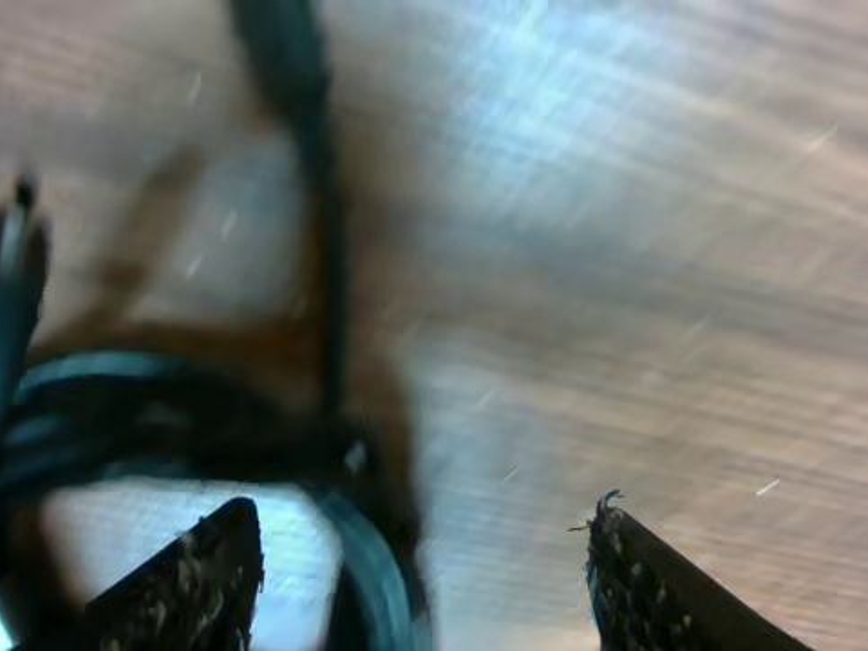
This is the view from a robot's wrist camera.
Project the fingertip-to-plug at (6, 254) vector onto the approach axis: how long is it?
a) 26 millimeters b) 49 millimeters
a

By how much, and which way, is the plug at (6, 254) off to the side of the gripper?
a) right: 74 millimeters b) left: 74 millimeters
b

How big a vertical shift, in the gripper's own frame, aims the gripper at the plug at (6, 254)?
a) down: 39 millimeters b) up: 39 millimeters
b

